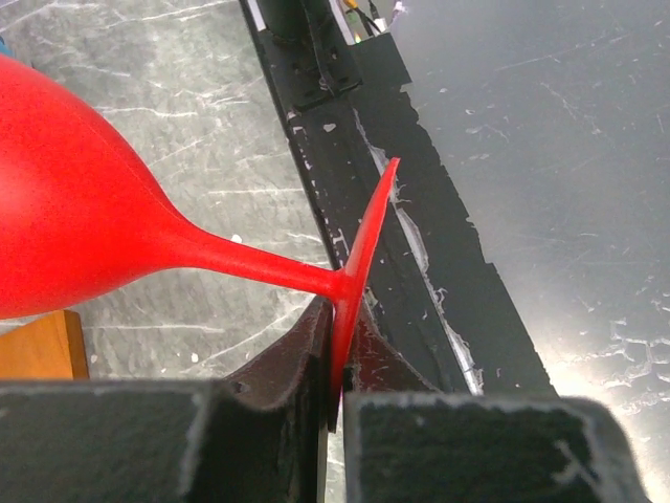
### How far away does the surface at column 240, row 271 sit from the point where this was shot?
The surface at column 240, row 271 sits about 12.3 cm away.

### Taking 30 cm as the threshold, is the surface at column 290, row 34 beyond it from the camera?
Yes

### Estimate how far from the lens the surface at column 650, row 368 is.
Roughly 30.4 cm from the viewpoint.

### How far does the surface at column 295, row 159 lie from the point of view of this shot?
Looks like 42.2 cm.

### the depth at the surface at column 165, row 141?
Somewhere near 46.1 cm.

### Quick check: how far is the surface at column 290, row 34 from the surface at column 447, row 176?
About 21.4 cm, straight-line.

